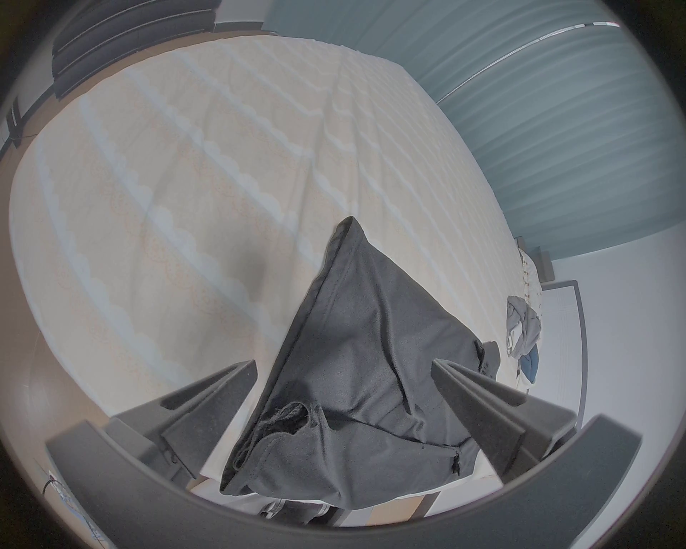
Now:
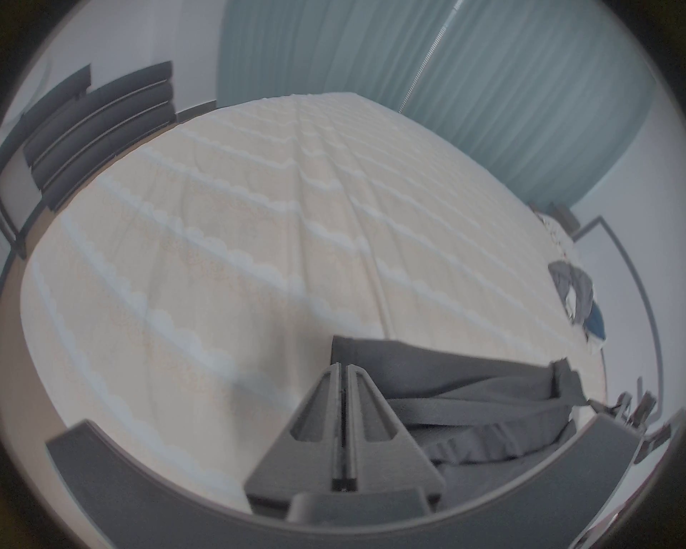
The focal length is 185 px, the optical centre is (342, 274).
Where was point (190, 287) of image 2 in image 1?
[197, 194]
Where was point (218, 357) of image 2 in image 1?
[208, 261]
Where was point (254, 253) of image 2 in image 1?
[262, 182]
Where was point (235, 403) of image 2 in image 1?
[212, 305]
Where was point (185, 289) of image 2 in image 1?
[192, 195]
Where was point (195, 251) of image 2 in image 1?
[209, 164]
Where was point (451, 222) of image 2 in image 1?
[438, 221]
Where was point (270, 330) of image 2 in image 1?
[258, 251]
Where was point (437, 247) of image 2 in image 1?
[417, 236]
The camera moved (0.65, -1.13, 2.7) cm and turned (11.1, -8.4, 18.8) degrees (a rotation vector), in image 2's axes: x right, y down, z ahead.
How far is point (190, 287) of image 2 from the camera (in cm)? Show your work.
Same point in image 1: (197, 194)
Lens distortion: too large to triangulate
Depth by eye ≈ 12.2 cm
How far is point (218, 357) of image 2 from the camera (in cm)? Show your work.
Same point in image 1: (208, 261)
Lens distortion: too large to triangulate
Depth by eye ≈ 10.6 cm
